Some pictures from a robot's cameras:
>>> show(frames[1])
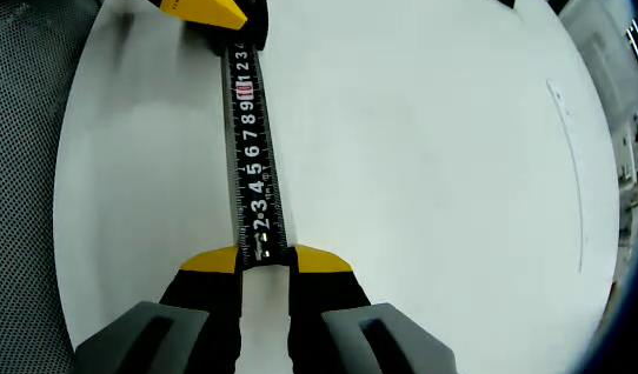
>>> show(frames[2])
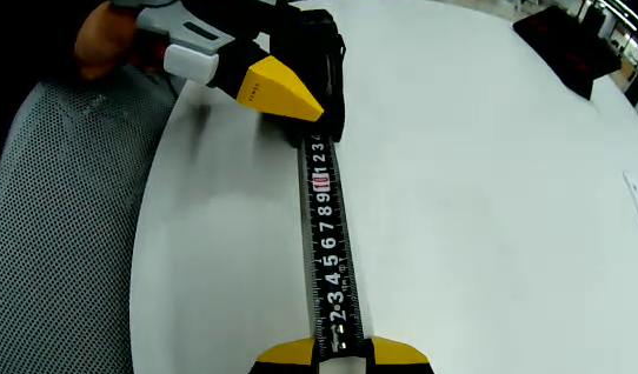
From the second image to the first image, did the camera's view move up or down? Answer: down
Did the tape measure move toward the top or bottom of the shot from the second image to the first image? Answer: top
